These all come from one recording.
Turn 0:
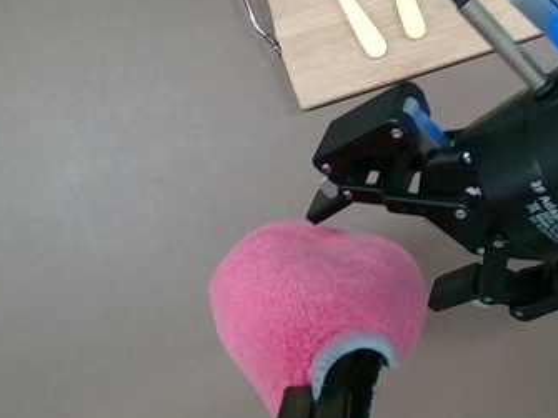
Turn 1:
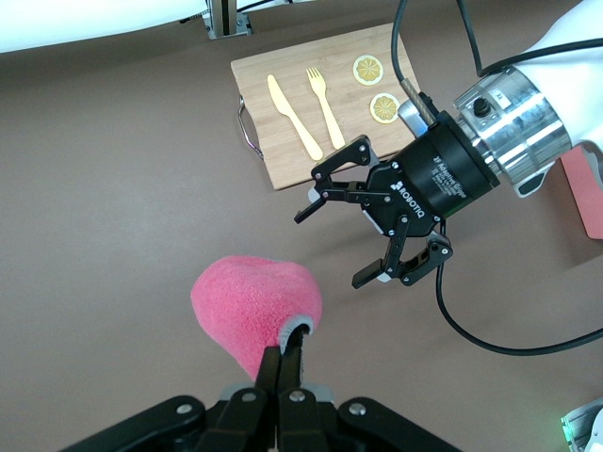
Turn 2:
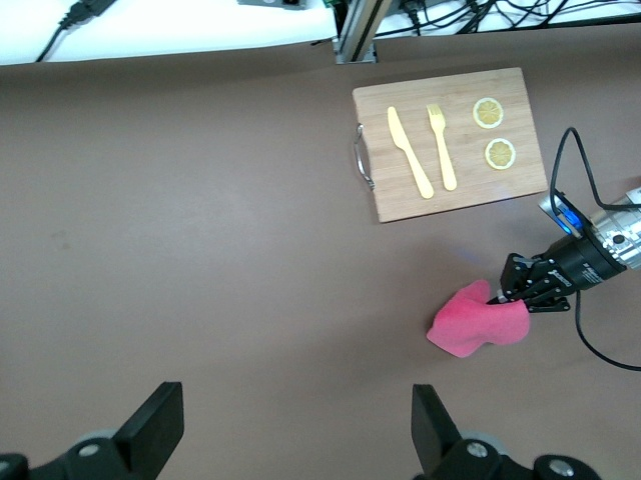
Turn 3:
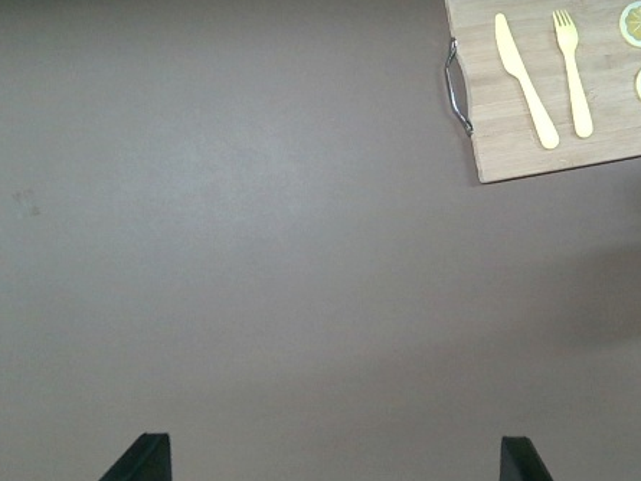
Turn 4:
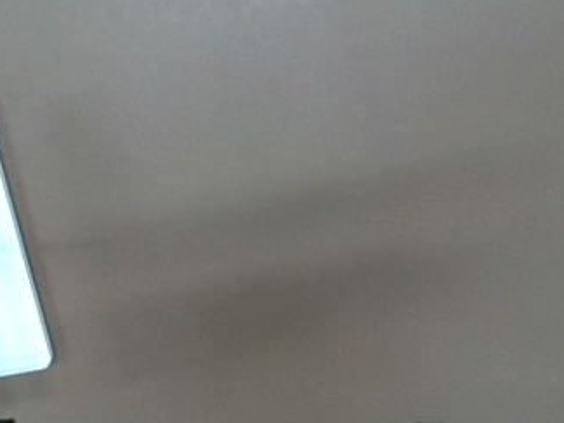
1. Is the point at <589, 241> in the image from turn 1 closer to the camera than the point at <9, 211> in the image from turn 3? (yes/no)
No.
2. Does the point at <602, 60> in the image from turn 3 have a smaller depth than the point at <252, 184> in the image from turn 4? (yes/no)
No.
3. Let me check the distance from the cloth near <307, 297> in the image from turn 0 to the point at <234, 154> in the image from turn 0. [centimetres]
47.6 cm.
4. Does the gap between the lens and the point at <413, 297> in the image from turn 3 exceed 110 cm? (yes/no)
No.
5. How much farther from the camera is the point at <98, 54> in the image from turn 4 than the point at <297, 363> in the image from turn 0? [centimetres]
36.3 cm.
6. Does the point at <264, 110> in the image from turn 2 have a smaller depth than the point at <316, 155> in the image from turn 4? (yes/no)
No.
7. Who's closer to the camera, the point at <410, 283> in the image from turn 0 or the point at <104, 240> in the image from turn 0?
The point at <410, 283> in the image from turn 0.
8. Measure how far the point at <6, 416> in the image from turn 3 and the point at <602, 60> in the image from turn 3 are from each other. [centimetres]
81.1 cm.
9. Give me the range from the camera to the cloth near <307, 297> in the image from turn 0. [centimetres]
18.0 cm.
